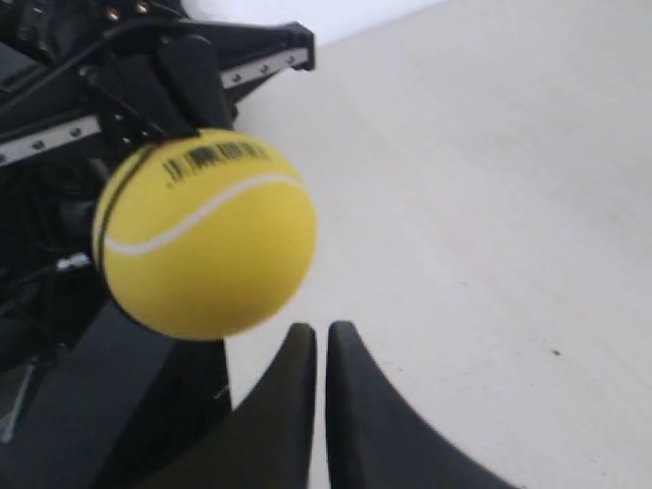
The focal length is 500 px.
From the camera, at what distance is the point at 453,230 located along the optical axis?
43.5 cm

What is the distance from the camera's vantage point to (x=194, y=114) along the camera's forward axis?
0.199m

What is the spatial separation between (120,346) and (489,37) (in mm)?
621

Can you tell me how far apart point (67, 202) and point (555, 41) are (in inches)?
23.78

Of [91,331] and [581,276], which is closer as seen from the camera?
[581,276]

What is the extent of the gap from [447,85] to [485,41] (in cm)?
12.6

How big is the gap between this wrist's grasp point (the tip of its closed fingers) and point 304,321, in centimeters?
28.3

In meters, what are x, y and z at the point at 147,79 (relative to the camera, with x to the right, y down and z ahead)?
(-0.070, -0.057, 0.200)

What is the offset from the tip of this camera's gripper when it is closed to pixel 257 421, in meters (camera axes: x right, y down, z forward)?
(-0.010, -0.002, -0.045)

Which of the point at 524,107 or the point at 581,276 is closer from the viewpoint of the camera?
the point at 581,276

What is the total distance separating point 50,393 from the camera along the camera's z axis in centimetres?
40.6

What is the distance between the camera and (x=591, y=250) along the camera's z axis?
1.245 feet

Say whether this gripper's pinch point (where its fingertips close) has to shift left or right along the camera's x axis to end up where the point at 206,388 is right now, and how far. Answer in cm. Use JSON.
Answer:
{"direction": "left", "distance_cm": 9.0}

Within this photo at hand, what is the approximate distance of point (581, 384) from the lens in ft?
0.997

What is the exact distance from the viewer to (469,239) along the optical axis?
1.383ft

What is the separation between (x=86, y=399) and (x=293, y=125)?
1.347ft

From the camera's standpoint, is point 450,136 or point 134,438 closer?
point 134,438

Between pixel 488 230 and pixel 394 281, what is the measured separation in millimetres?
92

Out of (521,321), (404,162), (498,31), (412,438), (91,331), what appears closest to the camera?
(412,438)

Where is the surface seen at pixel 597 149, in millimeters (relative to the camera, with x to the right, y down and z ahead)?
(252, -68, 469)

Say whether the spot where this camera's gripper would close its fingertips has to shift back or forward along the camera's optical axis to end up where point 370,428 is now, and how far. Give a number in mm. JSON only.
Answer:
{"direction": "back", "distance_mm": 47}

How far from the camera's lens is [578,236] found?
1.291 feet

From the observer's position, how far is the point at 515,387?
1.026 ft

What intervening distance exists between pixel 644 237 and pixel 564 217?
0.057 metres

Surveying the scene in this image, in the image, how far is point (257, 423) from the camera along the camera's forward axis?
2.94 inches

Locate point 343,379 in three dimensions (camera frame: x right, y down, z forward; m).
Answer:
(0.003, 0.028, 0.089)

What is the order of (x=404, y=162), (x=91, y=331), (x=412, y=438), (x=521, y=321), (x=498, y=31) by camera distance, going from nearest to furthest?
(x=412, y=438) → (x=521, y=321) → (x=91, y=331) → (x=404, y=162) → (x=498, y=31)
